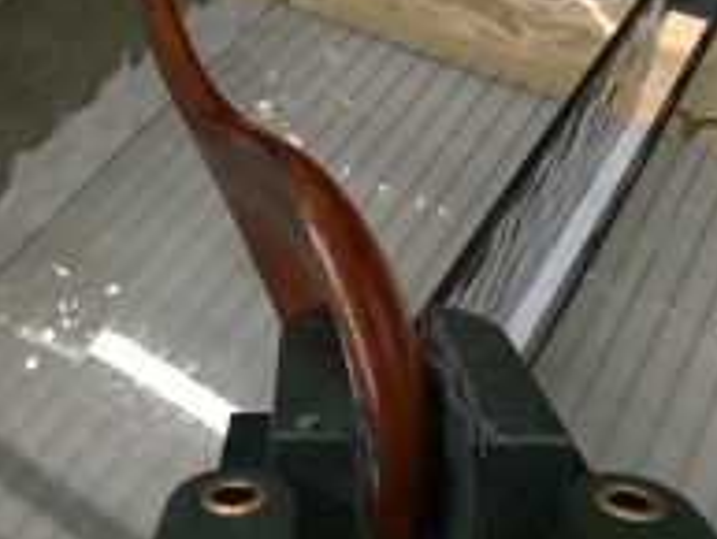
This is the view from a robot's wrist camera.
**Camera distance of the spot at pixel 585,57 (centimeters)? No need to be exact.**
~29 centimeters.

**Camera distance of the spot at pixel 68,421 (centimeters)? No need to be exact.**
~22 centimeters.

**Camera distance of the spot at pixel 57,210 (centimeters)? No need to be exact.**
~27 centimeters.

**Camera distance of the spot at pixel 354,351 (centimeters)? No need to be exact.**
~9 centimeters.

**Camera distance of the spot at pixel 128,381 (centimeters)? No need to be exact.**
~23 centimeters.

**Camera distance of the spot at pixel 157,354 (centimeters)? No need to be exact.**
~24 centimeters.

